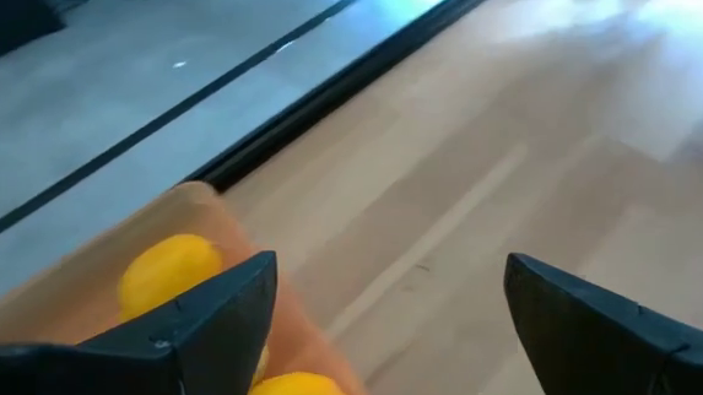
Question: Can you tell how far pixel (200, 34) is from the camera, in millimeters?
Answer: 1993 millimeters

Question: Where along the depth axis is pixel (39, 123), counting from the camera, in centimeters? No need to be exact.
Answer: 175 centimeters

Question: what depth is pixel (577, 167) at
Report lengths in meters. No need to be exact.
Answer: 0.31 meters

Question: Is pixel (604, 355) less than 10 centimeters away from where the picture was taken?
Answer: yes

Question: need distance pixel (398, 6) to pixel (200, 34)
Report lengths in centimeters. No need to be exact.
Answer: 99 centimeters

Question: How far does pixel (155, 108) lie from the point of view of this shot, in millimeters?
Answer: 1719 millimeters

